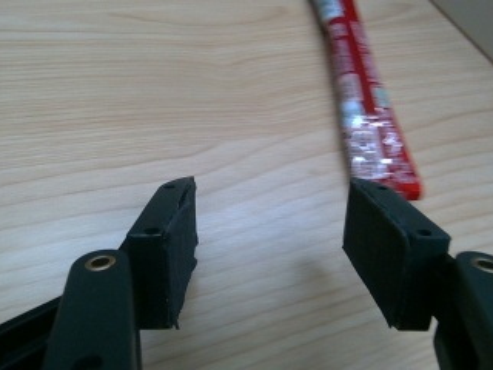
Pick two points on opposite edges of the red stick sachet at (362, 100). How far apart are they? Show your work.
True size ≈ 2.3 cm
Edge pixels: (337, 110), (386, 92)
Size in pixels = √((386 - 337)² + (110 - 92)²) = 52 px
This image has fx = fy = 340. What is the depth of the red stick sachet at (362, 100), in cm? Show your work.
Depth = focal length × true size / size in pixels = 340 × 2.3 / 52 = 15.0 cm
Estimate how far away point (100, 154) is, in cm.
13.0
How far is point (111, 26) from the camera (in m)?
0.169
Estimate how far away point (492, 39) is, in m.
0.193
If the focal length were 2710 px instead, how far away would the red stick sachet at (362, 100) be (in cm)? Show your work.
Depth = focal length × true size / size in pixels = 2710 × 2.3 / 52 = 119.9 cm
